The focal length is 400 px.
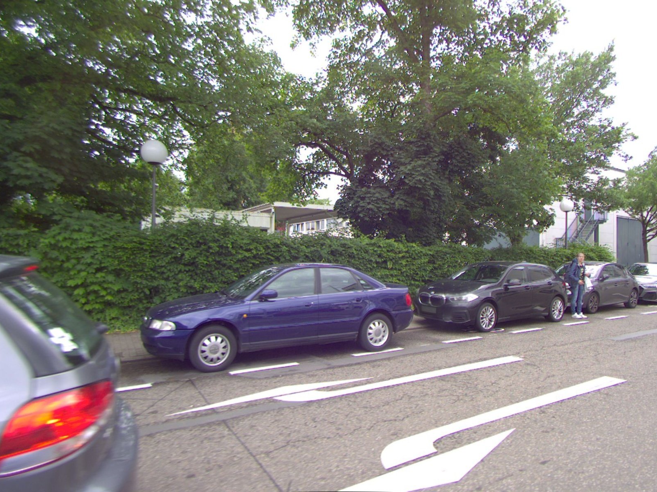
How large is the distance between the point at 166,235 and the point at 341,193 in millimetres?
6099

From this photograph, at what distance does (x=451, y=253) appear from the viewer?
12856 millimetres

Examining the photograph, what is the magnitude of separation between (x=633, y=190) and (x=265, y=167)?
73.6 ft

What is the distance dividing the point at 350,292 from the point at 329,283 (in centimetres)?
131

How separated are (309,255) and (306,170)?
6.98m

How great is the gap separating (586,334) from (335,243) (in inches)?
231

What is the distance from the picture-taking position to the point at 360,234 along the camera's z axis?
1212 cm

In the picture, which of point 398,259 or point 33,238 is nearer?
point 33,238

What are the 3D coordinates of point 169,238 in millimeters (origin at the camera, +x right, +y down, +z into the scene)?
(-3319, -146, 8609)

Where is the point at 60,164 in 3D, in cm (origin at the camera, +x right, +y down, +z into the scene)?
(-559, -164, 868)

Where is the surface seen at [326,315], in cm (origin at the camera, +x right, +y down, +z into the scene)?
(-2, 101, 616)

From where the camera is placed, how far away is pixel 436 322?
934 centimetres

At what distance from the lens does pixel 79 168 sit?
9.29 meters

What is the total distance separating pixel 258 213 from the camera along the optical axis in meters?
26.5

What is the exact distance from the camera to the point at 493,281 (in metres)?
8.92

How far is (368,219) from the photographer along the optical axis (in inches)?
534

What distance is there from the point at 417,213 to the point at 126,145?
941cm

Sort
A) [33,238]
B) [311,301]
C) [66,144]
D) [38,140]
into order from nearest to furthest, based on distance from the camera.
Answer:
[311,301] < [33,238] < [38,140] < [66,144]

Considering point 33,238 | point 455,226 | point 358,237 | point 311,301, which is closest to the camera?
point 311,301

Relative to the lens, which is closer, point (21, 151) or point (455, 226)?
point (21, 151)

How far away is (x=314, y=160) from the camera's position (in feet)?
59.0

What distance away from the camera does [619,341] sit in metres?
6.87
